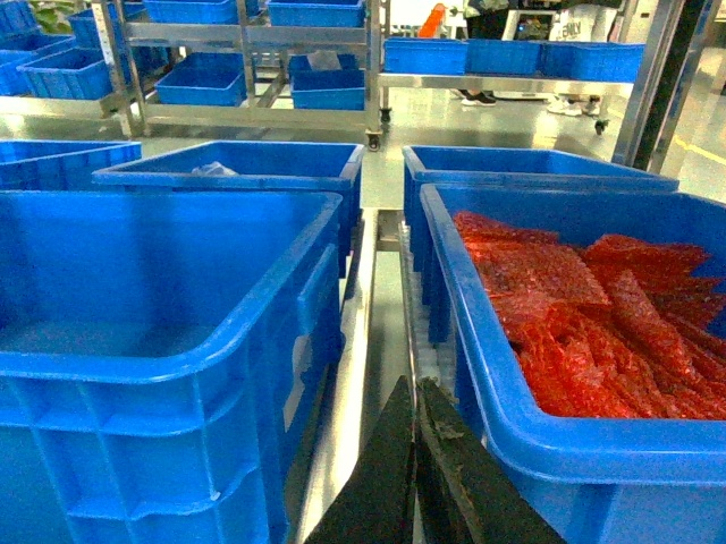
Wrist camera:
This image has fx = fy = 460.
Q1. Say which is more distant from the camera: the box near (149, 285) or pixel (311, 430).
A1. the box near (149, 285)

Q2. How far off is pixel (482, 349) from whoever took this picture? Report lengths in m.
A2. ~0.214 m

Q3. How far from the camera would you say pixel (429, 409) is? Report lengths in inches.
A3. ~3.3 in

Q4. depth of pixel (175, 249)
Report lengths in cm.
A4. ~49.4 cm

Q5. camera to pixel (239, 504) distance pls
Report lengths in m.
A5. ~0.224 m

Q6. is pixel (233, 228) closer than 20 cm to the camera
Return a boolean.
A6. false

